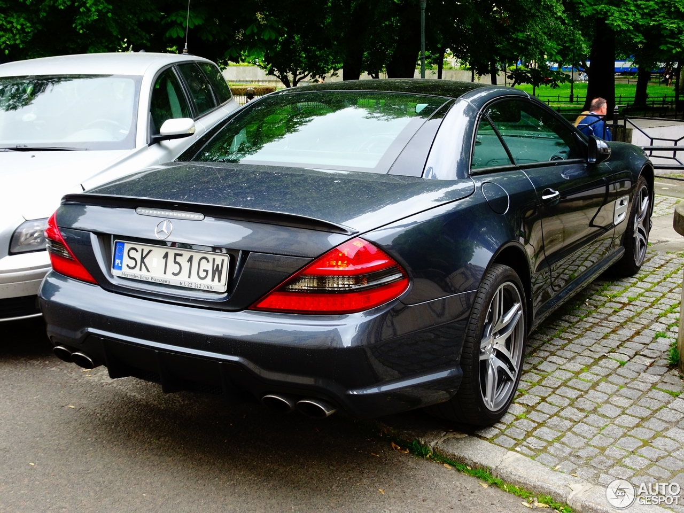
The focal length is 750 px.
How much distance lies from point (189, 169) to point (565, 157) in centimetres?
238

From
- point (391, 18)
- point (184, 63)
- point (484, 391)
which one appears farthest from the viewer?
point (391, 18)

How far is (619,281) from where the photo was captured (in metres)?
6.12

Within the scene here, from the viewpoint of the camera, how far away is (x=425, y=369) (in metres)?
3.03

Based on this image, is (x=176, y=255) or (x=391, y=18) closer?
(x=176, y=255)

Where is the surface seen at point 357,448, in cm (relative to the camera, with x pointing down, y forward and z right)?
(89, 349, 7)

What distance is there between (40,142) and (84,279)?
269 cm

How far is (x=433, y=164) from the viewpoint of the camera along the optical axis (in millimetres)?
3355

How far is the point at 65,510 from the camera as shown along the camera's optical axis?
296 centimetres

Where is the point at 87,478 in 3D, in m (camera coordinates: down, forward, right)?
(0.95, 3.20, -1.09)

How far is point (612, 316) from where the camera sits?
17.3 ft

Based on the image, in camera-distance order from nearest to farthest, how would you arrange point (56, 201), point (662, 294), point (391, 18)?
point (56, 201)
point (662, 294)
point (391, 18)

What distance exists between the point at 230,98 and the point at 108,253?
531cm

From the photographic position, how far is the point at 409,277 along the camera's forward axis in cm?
286

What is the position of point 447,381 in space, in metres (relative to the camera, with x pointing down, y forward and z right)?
(0.52, 3.13, 0.44)

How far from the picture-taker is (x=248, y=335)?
2758 mm

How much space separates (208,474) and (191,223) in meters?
1.13

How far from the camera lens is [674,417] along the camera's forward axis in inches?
145

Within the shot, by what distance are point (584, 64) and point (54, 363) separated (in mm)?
31762

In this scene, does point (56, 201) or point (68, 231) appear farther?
point (56, 201)

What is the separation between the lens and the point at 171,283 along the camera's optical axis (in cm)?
295

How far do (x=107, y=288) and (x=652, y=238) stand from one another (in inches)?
247

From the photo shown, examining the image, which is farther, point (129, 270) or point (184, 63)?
point (184, 63)
